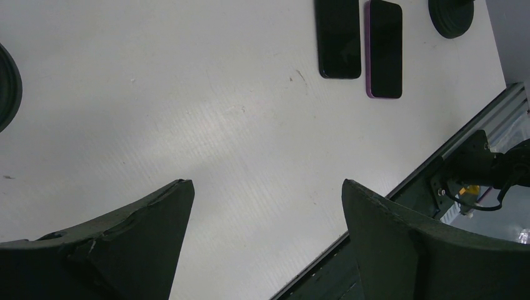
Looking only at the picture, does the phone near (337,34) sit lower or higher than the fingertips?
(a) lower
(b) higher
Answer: b
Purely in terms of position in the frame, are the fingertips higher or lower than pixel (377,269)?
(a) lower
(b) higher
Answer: b
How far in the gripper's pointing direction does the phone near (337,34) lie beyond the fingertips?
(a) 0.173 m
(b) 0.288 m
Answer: b
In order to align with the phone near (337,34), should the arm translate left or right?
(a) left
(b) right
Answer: b
